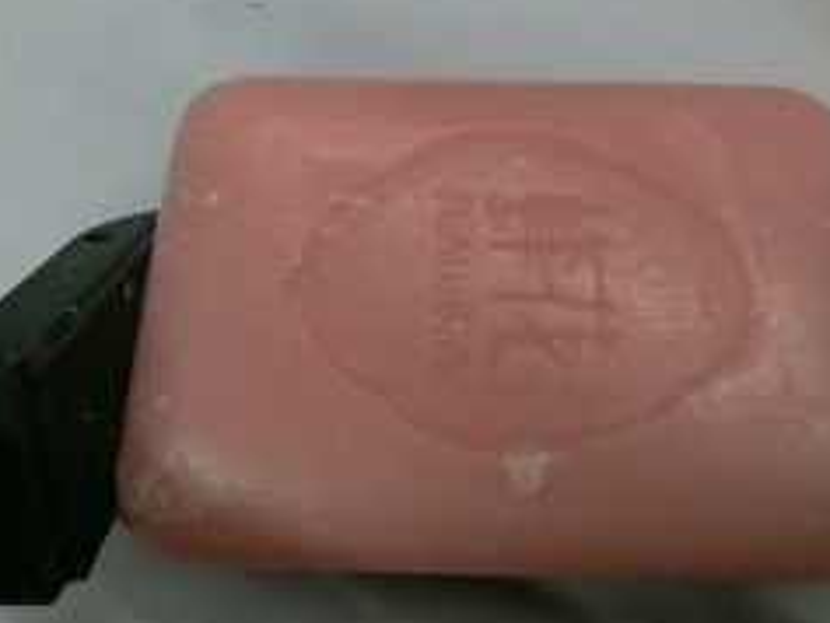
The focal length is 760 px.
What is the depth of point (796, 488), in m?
0.065
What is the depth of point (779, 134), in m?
0.078
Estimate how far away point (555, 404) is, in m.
0.067
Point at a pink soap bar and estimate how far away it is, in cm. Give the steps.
Position in the image: (516, 358)
Edge pixels: (520, 570), (529, 84)
Size in the image = sqrt((529 - 520)^2 + (570 - 84)^2) = 486 px
Physical size: about 4.6 cm
Depth = focal length * physical size / size in the image = 760 * 4.6 / 486 = 7.2 cm
